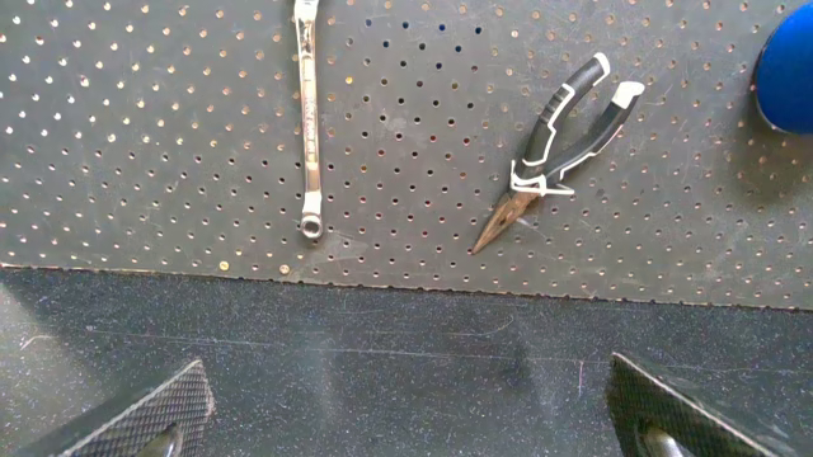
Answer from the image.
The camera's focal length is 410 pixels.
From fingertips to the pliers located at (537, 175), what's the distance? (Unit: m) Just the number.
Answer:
0.243
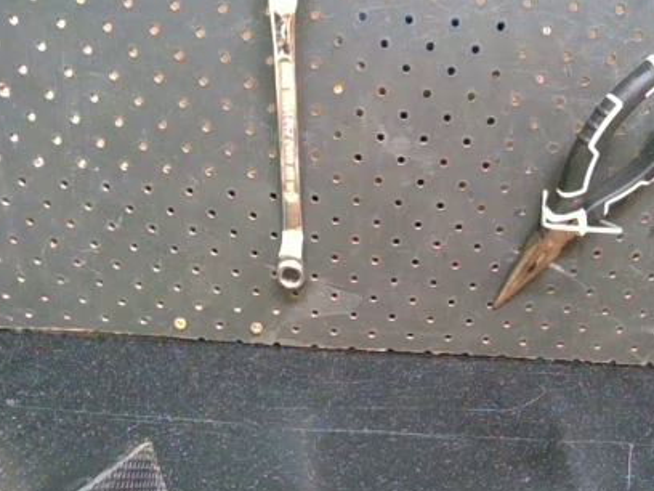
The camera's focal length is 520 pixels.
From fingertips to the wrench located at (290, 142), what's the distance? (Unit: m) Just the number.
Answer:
0.244
